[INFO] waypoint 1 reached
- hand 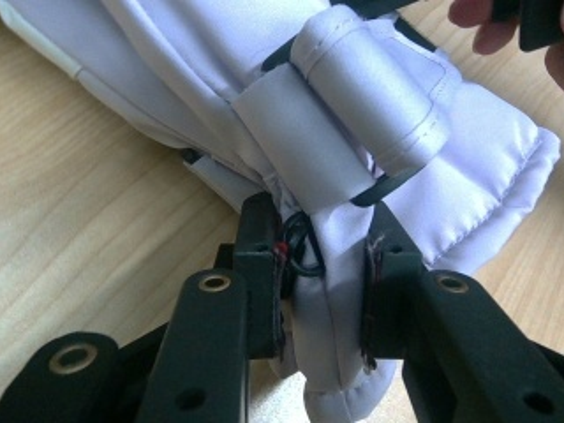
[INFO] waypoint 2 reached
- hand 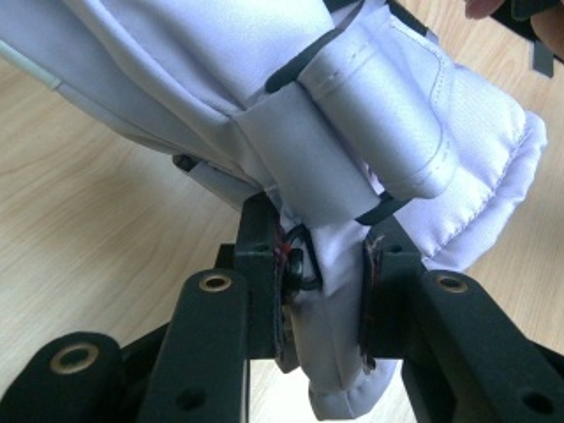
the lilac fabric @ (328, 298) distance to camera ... 8.6 centimetres
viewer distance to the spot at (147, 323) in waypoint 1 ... 11.2 centimetres
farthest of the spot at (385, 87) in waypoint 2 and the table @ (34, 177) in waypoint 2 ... The table @ (34, 177) in waypoint 2
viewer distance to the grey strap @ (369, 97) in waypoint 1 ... 6.6 centimetres
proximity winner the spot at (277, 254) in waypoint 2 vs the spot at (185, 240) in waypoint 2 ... The spot at (277, 254) in waypoint 2
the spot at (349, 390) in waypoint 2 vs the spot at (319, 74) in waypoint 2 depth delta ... 2.7 centimetres
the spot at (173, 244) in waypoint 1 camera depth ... 12.5 centimetres
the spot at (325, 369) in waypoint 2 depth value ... 9.3 centimetres
